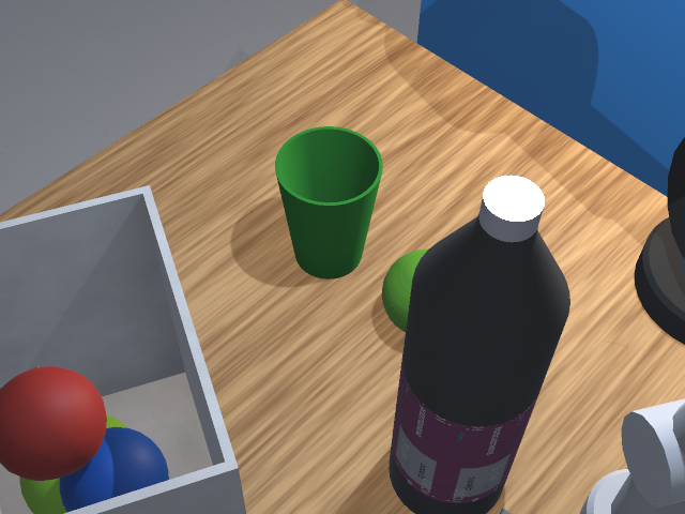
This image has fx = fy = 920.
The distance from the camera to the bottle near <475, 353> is forty-eight centimetres.
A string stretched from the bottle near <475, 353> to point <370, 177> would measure thirty centimetres.
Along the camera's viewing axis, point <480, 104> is ninety-four centimetres out.
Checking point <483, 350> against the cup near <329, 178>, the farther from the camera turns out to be the cup near <329, 178>.
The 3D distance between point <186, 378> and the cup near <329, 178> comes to twenty-one centimetres.
